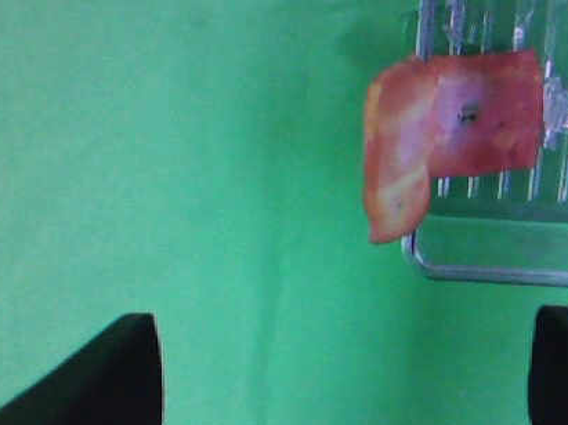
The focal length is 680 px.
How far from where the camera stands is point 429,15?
0.228 m

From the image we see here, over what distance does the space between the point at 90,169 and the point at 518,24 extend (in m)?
0.163

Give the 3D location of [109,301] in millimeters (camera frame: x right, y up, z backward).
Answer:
(-66, -34, -269)

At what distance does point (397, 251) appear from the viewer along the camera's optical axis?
256 millimetres

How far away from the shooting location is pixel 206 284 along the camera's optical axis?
265mm

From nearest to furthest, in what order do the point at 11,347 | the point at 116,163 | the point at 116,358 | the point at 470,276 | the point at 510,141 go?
the point at 116,358
the point at 470,276
the point at 510,141
the point at 116,163
the point at 11,347

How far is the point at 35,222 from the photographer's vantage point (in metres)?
0.265

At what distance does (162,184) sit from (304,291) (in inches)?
2.64

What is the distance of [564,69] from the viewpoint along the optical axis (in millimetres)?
233

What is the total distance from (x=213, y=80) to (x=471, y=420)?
16.5 centimetres

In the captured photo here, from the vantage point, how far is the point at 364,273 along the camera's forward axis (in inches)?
10.19

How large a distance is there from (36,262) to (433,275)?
15.1 cm

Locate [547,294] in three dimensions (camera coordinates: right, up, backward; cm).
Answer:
(10.1, -3.1, -25.5)

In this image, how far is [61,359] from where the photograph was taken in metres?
0.277

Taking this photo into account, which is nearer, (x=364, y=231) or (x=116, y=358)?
(x=116, y=358)

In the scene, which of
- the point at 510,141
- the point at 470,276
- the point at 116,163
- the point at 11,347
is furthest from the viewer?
the point at 11,347

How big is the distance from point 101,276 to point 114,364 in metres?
0.172

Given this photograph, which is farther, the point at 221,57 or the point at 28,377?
the point at 28,377

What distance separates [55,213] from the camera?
26.3 cm

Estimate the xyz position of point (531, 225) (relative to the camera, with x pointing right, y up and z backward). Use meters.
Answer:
(0.092, -0.005, -0.248)

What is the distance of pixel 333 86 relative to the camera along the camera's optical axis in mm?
243

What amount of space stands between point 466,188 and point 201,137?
9.9 centimetres

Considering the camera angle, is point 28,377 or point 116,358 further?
point 28,377
